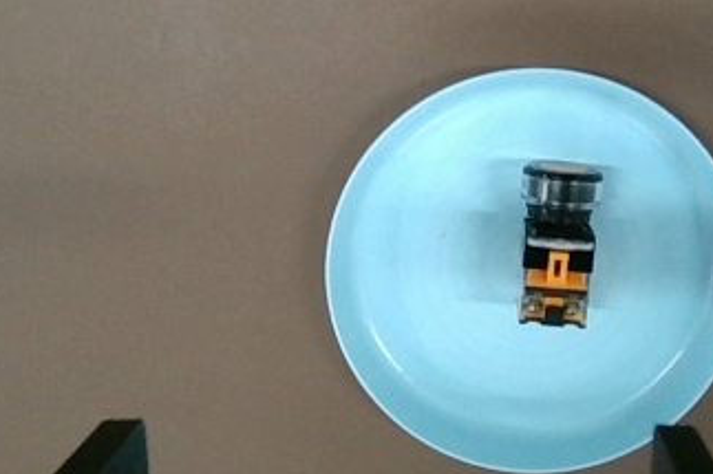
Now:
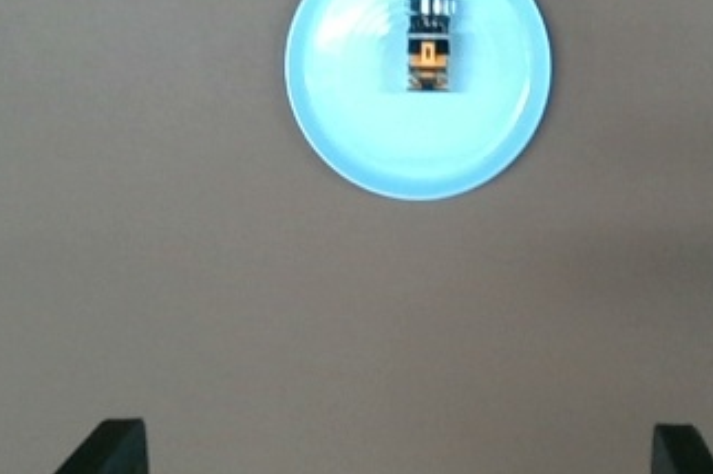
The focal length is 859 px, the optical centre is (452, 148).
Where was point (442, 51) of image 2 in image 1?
[580, 268]
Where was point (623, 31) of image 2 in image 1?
out of view
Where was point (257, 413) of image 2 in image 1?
out of view
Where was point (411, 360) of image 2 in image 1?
out of view
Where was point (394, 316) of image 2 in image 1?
out of view
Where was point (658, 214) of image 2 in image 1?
out of view
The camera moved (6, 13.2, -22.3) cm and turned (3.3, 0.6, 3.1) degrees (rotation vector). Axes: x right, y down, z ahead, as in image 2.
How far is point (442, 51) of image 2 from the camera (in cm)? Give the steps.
Match in image 1: (580, 268)
Lens distortion: small
With the camera's turn undone = (580, 268) rotated by (-3.3, -0.6, -3.1) degrees = (580, 312)
Shift in y = 312 - 51 = 261 px
Pixels from centre = 312 - 148 = 164 px
Depth = (focal length × move down - pixels from centre × move ahead) / shift = (859 × 13.2 - 164 × (-22.3)) / 261 = (11338.8 - (-3657.2)) / 261 = 14996 / 261 = 57.5 cm
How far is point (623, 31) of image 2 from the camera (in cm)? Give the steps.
Match in image 1: out of view, so can't triangulate
Depth ≈ 60.9 cm
